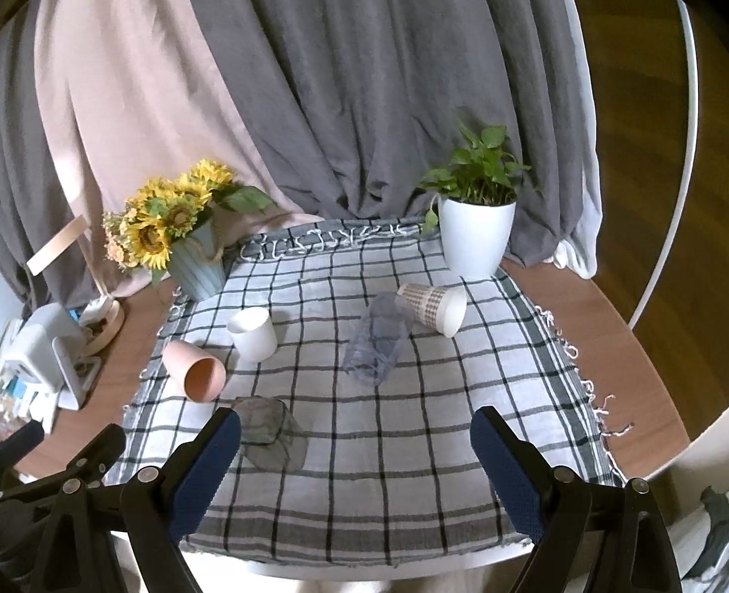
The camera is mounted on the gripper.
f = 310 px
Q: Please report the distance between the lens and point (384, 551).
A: 8.9 inches
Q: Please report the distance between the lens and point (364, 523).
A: 9.9 inches
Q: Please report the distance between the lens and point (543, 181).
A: 17.8 inches
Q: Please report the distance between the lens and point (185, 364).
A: 14.3 inches
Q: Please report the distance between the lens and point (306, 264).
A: 25.0 inches
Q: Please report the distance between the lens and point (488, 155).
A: 15.4 inches
